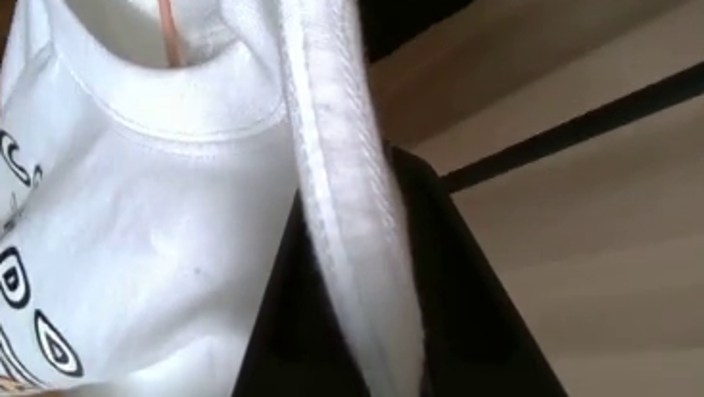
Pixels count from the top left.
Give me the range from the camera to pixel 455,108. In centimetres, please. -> 87.0 centimetres
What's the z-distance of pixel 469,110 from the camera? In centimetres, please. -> 85.5 centimetres
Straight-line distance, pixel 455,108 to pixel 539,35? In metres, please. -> 0.172 metres
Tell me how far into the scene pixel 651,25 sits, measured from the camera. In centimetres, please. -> 63.6 centimetres
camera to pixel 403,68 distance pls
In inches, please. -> 35.7 inches
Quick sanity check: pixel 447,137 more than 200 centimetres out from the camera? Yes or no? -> no
